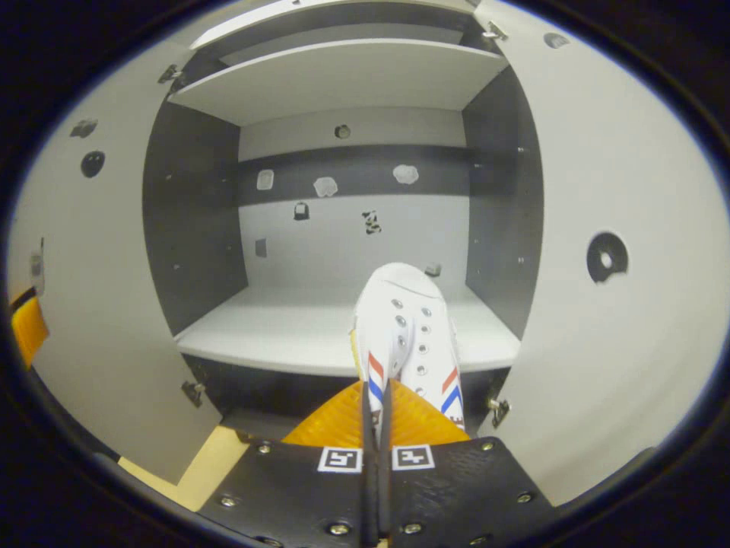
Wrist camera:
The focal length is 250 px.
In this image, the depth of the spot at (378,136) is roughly 424 mm.
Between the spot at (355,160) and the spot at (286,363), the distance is 427 mm.
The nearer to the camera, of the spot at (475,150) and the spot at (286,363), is the spot at (286,363).
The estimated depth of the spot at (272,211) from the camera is 487 mm.
